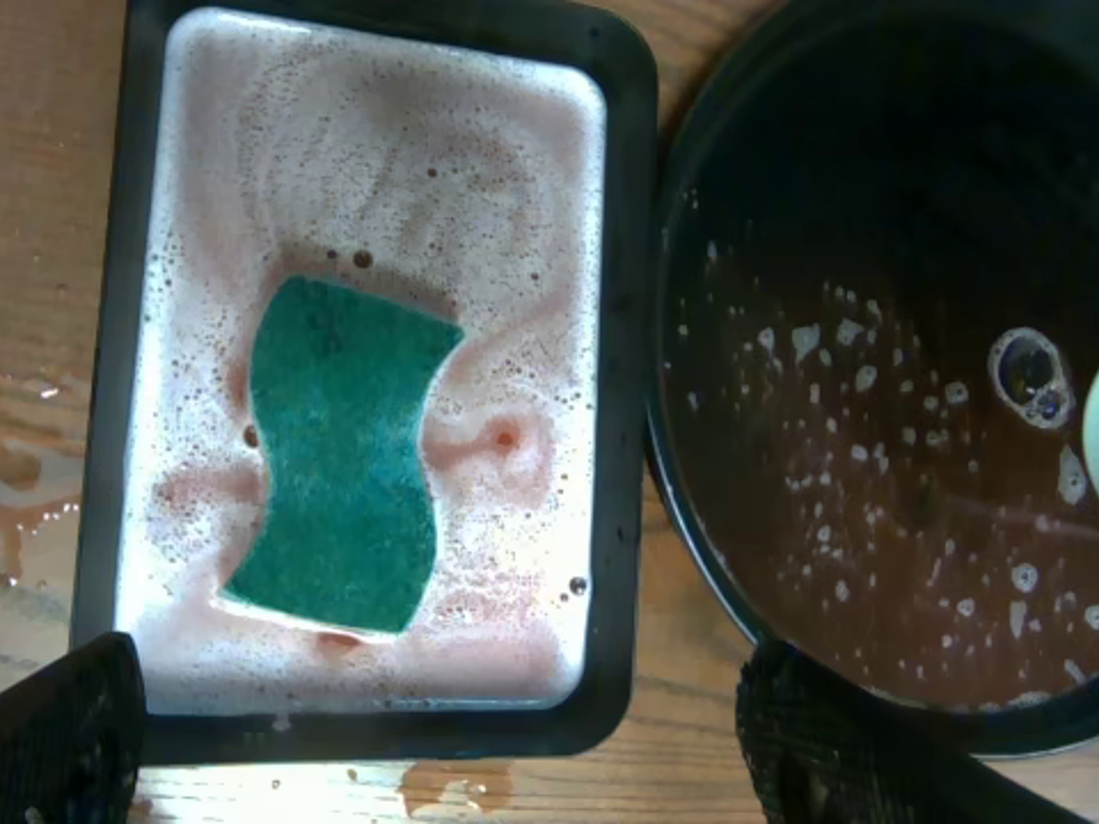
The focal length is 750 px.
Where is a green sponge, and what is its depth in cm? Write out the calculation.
Pixel: (349, 454)
Endpoints: (324, 621), (362, 294)
Size in pixels = √((362 − 324)² + (621 − 294)²) = 329 px
Actual size ≈ 12.2 cm
Distance from the camera = focal length × actual size / size in pixels = 750 × 12.2 / 329 = 27.8 cm
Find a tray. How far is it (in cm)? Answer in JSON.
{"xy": [534, 550], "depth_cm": 29.1}
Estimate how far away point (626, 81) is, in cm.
30.1
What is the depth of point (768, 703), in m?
0.09
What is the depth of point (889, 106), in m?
0.34
